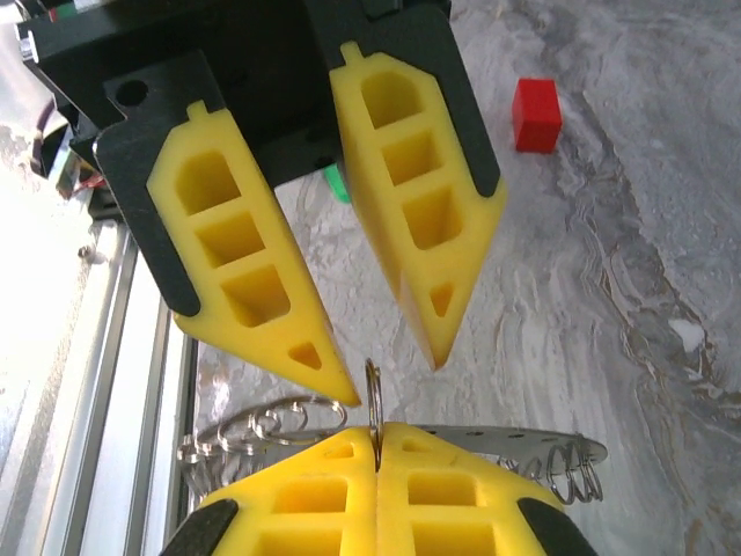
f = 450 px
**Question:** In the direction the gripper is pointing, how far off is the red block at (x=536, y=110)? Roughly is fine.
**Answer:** Roughly 30 centimeters

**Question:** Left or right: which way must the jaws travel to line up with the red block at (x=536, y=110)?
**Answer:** Right

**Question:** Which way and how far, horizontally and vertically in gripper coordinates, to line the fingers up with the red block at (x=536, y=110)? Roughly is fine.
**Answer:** Right 13 centimeters and up 4 centimeters

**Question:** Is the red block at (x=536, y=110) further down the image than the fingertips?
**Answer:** No

